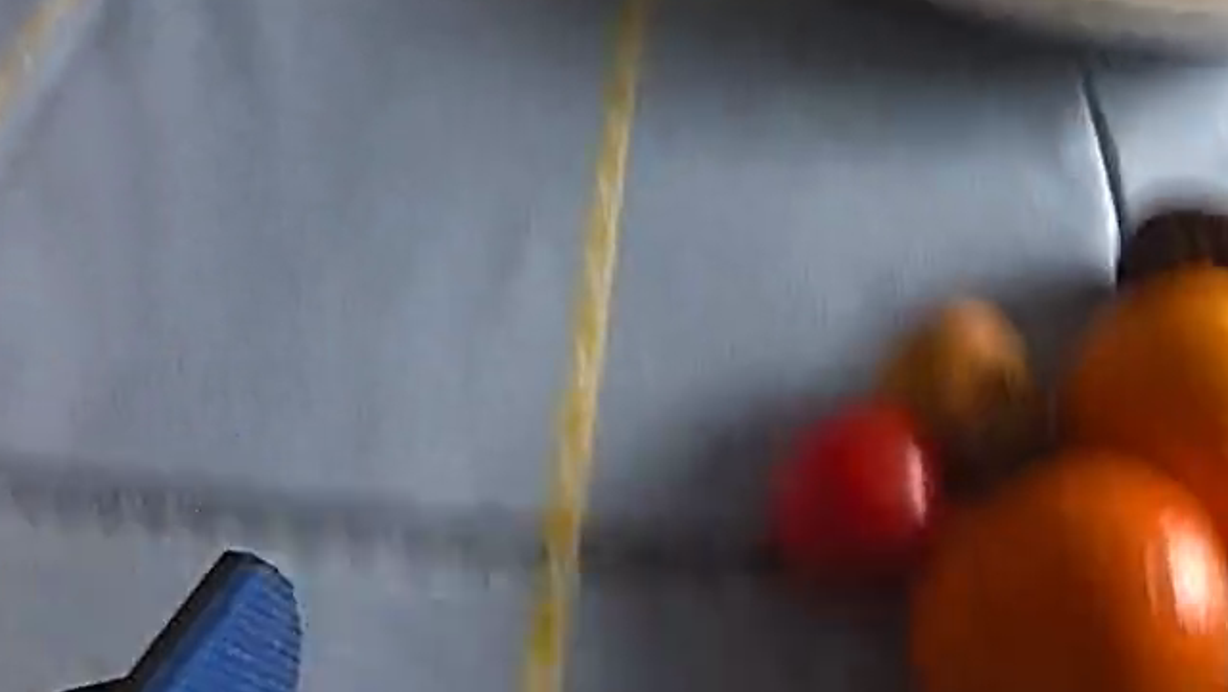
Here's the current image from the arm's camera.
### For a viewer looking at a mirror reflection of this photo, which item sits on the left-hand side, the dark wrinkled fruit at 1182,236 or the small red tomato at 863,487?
the dark wrinkled fruit

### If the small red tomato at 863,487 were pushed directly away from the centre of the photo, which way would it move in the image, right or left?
right

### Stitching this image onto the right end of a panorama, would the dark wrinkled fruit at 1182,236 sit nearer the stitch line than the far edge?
no

